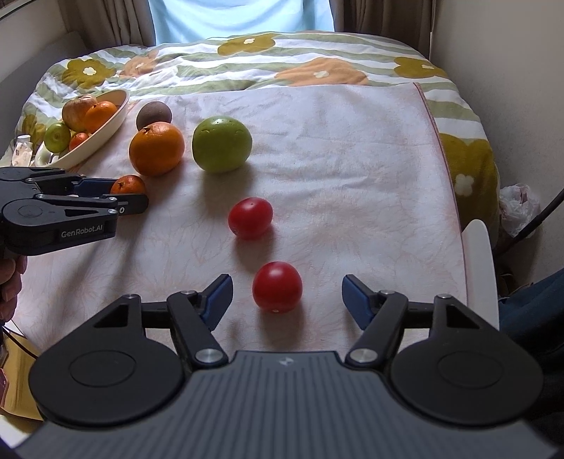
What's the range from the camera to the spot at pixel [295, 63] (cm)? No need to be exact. Approx. 80 centimeters.
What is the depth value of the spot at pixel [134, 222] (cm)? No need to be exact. Approx. 22 centimeters.
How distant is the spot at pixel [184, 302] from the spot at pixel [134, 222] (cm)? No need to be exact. Approx. 17 centimeters.
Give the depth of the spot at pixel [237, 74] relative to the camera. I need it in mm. Approx. 789 millimeters.
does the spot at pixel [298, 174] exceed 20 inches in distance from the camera No.
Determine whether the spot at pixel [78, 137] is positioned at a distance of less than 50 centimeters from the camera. Yes.
